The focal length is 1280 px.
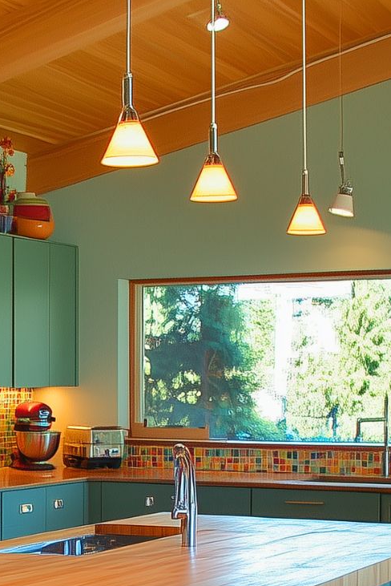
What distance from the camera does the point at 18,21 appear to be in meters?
6.30

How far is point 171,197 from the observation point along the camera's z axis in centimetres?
768

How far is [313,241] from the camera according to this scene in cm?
728

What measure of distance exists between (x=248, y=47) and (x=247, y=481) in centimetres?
229

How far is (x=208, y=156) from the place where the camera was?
12.2 feet

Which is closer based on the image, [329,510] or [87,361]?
[329,510]

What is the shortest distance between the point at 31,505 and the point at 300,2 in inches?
113

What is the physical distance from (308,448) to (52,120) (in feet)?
7.82

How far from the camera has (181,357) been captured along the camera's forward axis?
25.5 ft

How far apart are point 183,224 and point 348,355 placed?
1247 millimetres

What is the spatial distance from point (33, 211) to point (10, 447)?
1423 millimetres

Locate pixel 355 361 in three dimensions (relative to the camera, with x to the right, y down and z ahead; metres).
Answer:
(0.89, 0.39, 7.27)

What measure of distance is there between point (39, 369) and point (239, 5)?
234cm

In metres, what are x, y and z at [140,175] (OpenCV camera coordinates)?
(-0.33, -0.69, 7.76)

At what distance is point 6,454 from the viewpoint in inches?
300

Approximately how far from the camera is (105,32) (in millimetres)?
6173

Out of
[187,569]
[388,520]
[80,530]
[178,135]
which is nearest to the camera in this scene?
[187,569]

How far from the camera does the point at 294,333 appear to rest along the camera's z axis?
7.45 meters

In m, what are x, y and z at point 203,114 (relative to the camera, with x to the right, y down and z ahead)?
(0.04, -1.02, 7.58)

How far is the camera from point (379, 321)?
724 cm

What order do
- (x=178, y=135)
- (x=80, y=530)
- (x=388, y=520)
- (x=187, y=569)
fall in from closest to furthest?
(x=187, y=569) → (x=80, y=530) → (x=388, y=520) → (x=178, y=135)

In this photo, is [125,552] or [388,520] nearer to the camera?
[125,552]

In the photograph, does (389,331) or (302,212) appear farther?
(389,331)
